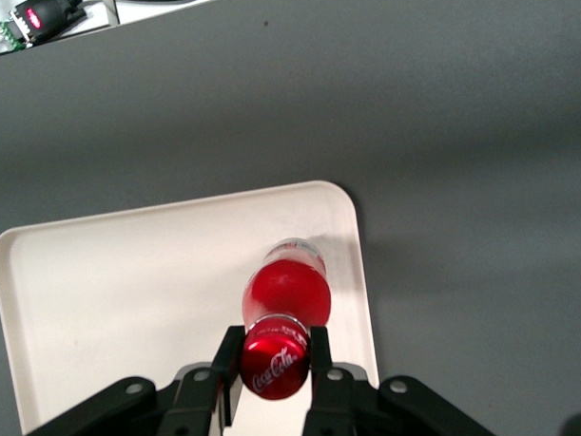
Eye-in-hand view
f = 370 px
Where along the depth axis is pixel (554,18), counting from the camera? Use a full sentence.
Pixel (554,18) lies at roughly 30.6 cm from the camera.

Can you tell me which is farther away, pixel (249,42) or pixel (364,421)? Use a full sentence.
Checking pixel (249,42) against pixel (364,421), the farther from the camera turns out to be pixel (249,42).

Tell me the distance between the camera and pixel (177,228). Use a full sentence.
Looking through the camera, pixel (177,228) is about 36.0 cm away.

Find the distance between pixel (446,428) and pixel (554,18). Use a full sentence.
The Euclidean distance from pixel (446,428) to pixel (554,18) measures 36.4 cm.

Measure pixel (249,42) to pixel (364,421), straight line. Use a full sentence.
In the real scene, pixel (249,42) and pixel (364,421) are separated by 33.3 cm, point to point.

Please tell me the depth of pixel (446,428) as seen from the camera. Use a full sentence.
The range from the camera to pixel (446,428) is 8.3 cm.

How far is pixel (431,214) from where the picture was taken? Use a full sentence.
Looking through the camera, pixel (431,214) is about 32.9 cm away.

